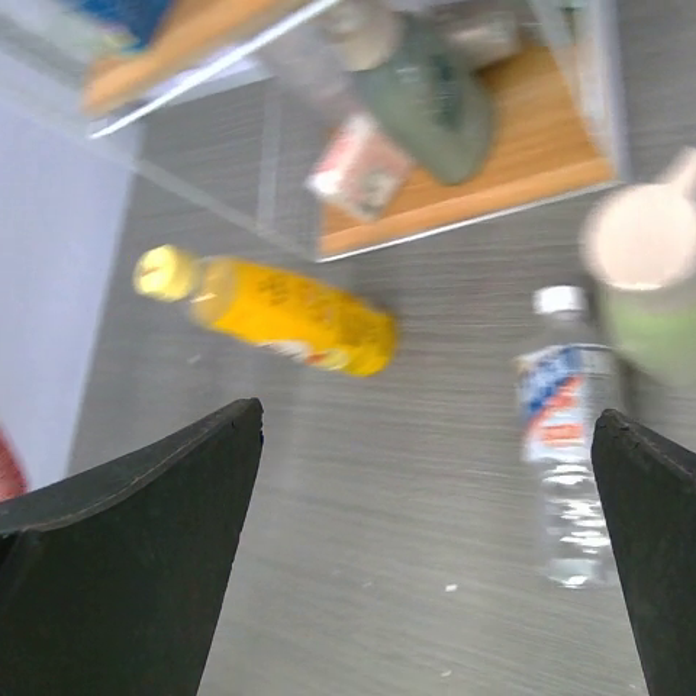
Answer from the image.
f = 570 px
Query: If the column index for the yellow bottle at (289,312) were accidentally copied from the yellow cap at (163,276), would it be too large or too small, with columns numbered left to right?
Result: Too small.
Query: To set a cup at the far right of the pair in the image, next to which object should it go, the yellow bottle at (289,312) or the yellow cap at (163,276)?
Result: The yellow bottle.
